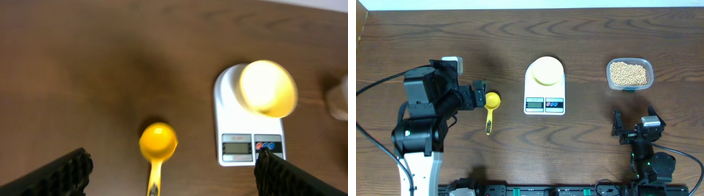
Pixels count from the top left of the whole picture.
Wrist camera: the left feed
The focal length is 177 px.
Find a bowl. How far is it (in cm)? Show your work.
Position in the image: (268, 89)
Edges: (262, 114), (274, 62)
Size in pixels = √((274 − 262)² + (114 − 62)²) = 53 px
Physical size ≈ 11.0 cm
Distance = focal length × physical size / size in pixels = 177 × 11.0 / 53 = 36.7 cm
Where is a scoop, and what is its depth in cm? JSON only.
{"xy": [158, 145], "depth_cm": 32.8}
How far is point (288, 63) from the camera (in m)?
0.483
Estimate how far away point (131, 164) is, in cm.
32.5
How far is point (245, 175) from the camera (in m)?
0.360
